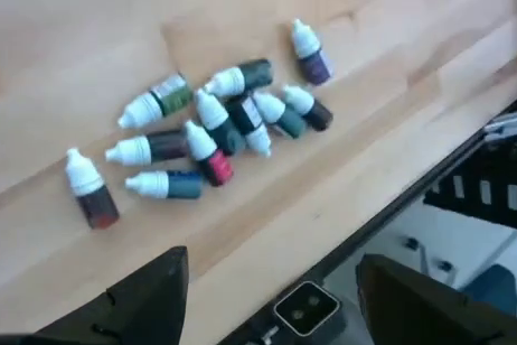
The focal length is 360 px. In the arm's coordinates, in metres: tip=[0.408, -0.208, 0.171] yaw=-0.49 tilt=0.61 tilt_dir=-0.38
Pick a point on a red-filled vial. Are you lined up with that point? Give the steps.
Red-filled vial: pixel (90, 190)
Spot straight below the gripper: (128, 179)
Gap right in the image ~ -0.023 m
Gap up in the image ~ -0.003 m
Image right, in the arm's axes = (cos(yaw), sin(yaw)) = (cos(-0.49), sin(-0.49)) = (0.882, -0.471)
Image up, in the arm's axes = (-sin(yaw), cos(yaw)) = (0.471, 0.882)
Move = gap right * image right + gap up * image up = -0.023 * (0.882, -0.471) + (-0.003) * (0.471, 0.882) = (-0.022, 0.008) m
Target = tip + move = (0.408, -0.208) + (-0.022, 0.008) = (0.386, -0.200) m
Distance to move = sqrt((-0.022)**2 + 0.008**2) = 0.023 m
Lined up (within 0.02 m)? 0.023 >= 0.02, so no
